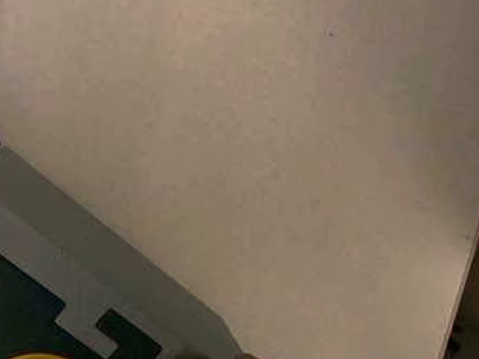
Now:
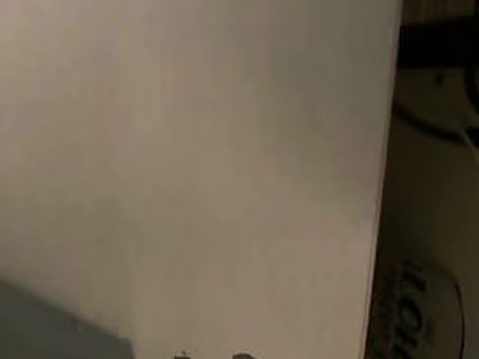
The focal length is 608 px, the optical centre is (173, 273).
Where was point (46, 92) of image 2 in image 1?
[195, 58]
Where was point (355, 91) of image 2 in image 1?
out of view
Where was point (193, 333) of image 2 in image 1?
[280, 324]
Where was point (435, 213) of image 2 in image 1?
out of view
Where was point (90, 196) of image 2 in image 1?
[212, 167]
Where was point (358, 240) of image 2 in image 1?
[454, 262]
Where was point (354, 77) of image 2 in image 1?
out of view
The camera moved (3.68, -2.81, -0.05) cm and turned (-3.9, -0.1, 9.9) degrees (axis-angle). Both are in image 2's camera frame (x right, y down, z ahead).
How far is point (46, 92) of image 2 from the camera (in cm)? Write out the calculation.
In image 1: (195, 58)
Lens distortion: small
With the camera's turn undone = (195, 58) rotated by (3.9, 0.1, -9.9) degrees = (155, 10)
Parallax in x = 155 − 46 = 109 px
Pixels from centre = 155 − 173 = -18 px
Depth = (focal length × move right − pixels from centre × move ahead) ÷ parallax = (608 × 3.68 − (-18) × (-0.05)) ÷ 109 = (2237.44 − 0.9) ÷ 109 = 2236.54 ÷ 109 = 20.5 cm
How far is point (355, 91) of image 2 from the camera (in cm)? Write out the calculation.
In image 1: out of view, so can't triangulate
Depth ≈ 22.7 cm
